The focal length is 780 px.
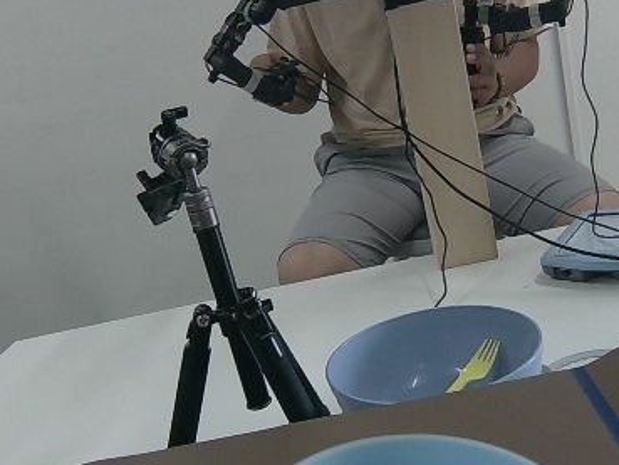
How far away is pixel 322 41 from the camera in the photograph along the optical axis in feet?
5.253

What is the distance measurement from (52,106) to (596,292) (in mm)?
1917

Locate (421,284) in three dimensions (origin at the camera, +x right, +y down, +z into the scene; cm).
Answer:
(16.5, 7.7, 113.8)

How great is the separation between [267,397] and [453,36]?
64.1cm

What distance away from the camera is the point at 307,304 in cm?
116.3

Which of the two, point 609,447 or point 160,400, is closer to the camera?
point 609,447

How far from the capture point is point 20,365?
122.1cm

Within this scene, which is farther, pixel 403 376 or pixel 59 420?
pixel 59 420

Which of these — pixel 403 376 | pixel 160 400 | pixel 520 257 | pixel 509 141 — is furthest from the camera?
pixel 509 141

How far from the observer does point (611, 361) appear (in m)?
0.574

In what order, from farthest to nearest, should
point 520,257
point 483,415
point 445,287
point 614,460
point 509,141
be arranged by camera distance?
point 509,141
point 520,257
point 445,287
point 483,415
point 614,460

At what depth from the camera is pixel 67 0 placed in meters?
2.358

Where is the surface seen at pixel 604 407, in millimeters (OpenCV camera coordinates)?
(203, 120, 522)

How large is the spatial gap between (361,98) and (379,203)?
25.2 cm

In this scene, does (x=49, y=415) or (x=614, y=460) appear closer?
(x=614, y=460)

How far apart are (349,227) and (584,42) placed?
1.352m

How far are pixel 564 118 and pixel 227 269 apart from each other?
200.7 centimetres

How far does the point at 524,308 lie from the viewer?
0.968 m

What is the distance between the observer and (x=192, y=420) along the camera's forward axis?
671mm

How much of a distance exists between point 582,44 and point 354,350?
1.922m

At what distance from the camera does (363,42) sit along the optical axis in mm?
1547

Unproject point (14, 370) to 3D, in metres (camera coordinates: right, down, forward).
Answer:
(-0.444, 0.208, 1.203)

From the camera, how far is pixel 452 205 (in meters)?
1.148
